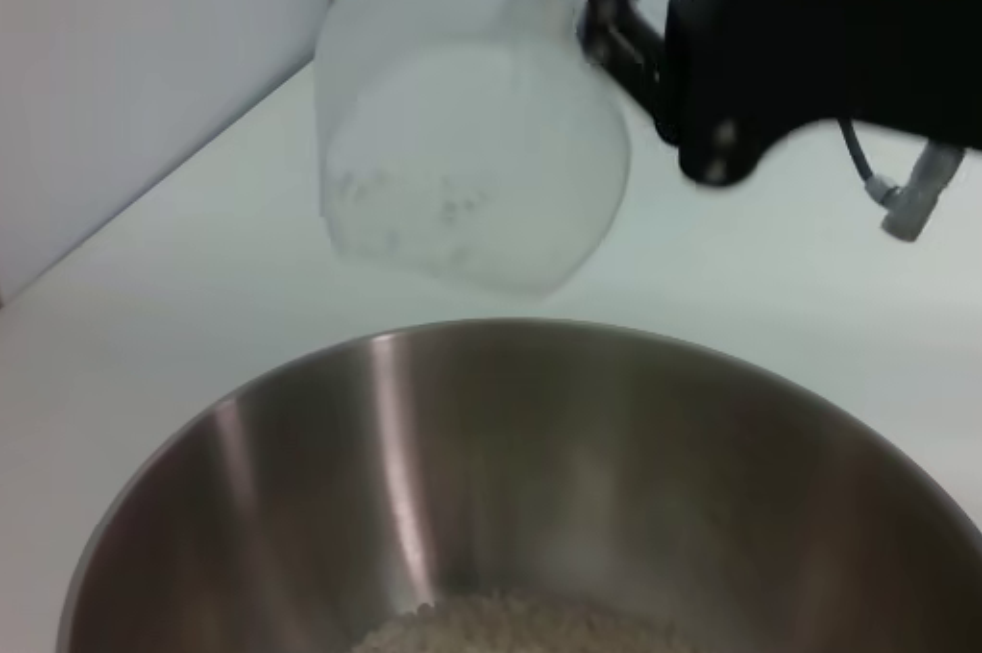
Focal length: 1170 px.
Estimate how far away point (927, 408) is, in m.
0.465
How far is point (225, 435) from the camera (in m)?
0.311
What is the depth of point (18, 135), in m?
0.544
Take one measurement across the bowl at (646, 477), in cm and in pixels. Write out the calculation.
Actual size: about 19.8 cm
Edge pixels: (108, 514), (961, 514)
Apparent size = 961 - 108 = 853 px
